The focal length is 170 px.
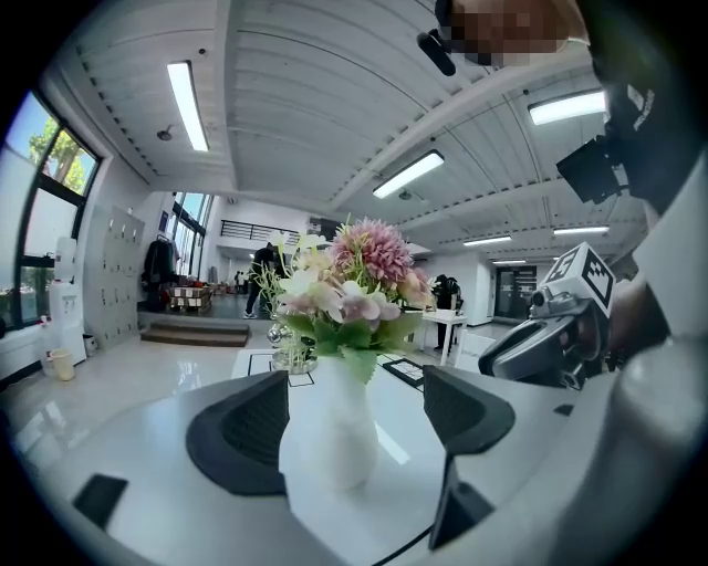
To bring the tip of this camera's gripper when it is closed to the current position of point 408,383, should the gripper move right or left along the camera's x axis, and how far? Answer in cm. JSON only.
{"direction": "right", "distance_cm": 14.6}

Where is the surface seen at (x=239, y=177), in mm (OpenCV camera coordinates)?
(-2062, -1911, 2231)

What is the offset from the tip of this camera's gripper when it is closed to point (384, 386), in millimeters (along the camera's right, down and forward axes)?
(69, 237, 331)

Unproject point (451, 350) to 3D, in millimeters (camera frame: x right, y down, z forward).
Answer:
(1825, 1251, 2877)

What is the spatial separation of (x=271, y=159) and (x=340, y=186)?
1263mm

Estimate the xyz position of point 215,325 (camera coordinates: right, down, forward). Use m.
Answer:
(-2.527, 0.688, 2.383)

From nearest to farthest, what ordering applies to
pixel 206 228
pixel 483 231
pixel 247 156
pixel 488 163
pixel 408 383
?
1. pixel 408 383
2. pixel 488 163
3. pixel 247 156
4. pixel 483 231
5. pixel 206 228

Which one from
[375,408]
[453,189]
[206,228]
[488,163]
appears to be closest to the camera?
[375,408]

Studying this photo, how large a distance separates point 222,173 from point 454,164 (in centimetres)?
379.7

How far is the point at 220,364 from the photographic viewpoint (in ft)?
5.442

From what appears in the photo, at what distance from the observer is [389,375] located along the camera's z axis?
1.664ft

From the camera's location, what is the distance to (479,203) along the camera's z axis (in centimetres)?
248.4

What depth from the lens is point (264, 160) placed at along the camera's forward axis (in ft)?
6.622

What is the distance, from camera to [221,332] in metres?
2.366

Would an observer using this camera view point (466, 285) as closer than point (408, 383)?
No

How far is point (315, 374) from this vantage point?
0.474 meters

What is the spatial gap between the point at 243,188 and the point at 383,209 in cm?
294.4

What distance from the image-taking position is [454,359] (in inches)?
98.07

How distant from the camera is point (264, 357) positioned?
1.719 ft

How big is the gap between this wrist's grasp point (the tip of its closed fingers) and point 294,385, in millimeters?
398

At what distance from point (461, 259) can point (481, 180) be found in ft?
12.631

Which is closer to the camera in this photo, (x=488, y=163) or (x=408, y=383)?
(x=408, y=383)

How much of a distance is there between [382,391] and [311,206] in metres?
3.612

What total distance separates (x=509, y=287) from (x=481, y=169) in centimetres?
578.6

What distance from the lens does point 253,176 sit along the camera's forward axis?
236.2 centimetres

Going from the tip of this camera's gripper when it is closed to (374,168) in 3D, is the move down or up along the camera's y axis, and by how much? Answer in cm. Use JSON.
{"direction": "up", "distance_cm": 170.7}
